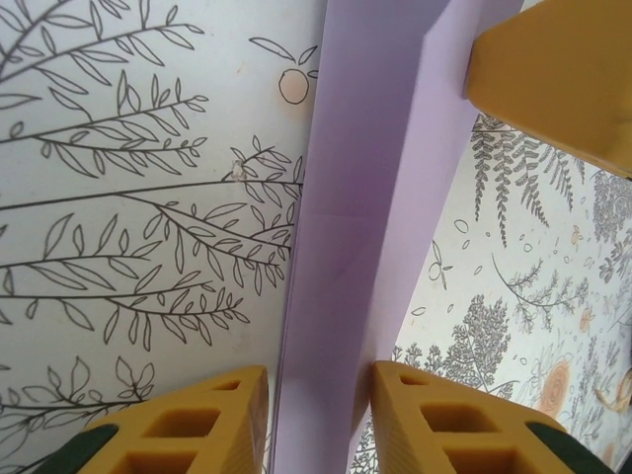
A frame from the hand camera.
Of the spot at pixel [580, 264] and the spot at pixel [75, 167], the camera is farther from the spot at pixel [580, 264].
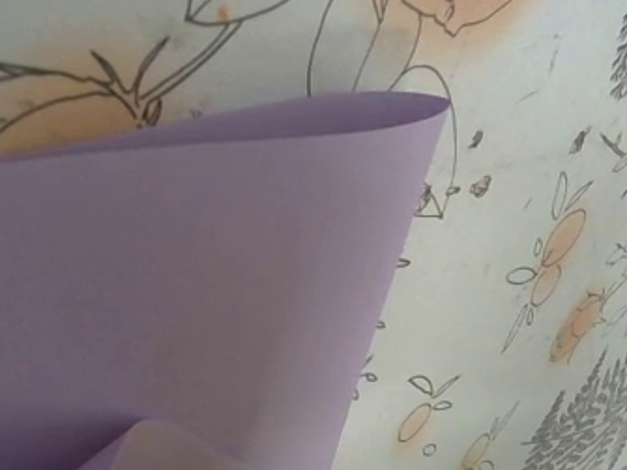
Of the spot at pixel [223, 227] and the spot at pixel [626, 337], the camera is farther from the spot at pixel [626, 337].
